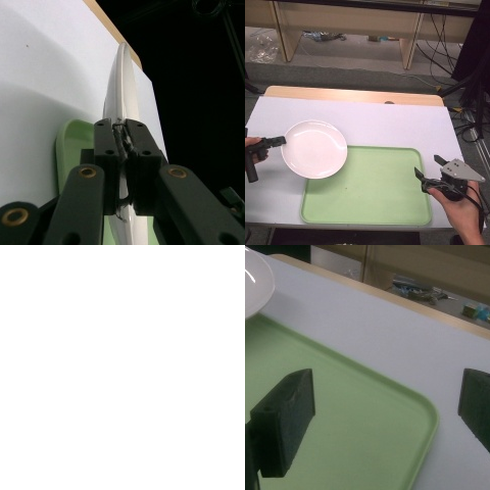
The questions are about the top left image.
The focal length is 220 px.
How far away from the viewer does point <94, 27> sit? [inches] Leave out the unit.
15.1

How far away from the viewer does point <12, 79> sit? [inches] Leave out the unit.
7.3

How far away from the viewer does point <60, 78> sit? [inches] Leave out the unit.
10.0

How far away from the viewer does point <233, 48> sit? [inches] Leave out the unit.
37.1

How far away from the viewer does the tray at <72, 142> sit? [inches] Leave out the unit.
9.6

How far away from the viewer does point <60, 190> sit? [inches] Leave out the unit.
8.0

